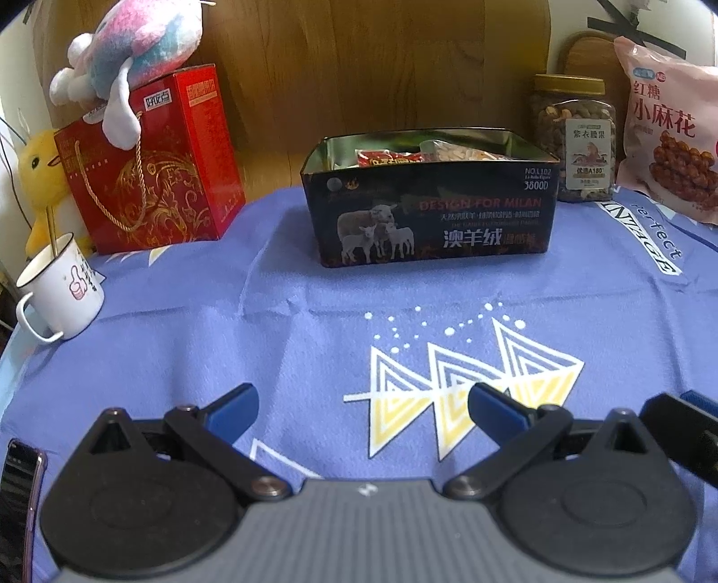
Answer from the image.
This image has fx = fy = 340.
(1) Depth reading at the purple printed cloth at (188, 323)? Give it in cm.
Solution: ~23.3 centimetres
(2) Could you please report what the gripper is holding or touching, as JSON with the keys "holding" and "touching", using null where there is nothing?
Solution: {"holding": null, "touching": null}
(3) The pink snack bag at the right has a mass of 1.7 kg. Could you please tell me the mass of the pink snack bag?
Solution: The pink snack bag has a mass of 1.7 kg.
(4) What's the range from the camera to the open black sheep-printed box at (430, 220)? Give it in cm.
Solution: ~24.6 centimetres
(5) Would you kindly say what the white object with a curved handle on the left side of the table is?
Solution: It is a white mug with something long and thin standing in it.
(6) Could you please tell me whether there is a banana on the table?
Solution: No, there isn't.
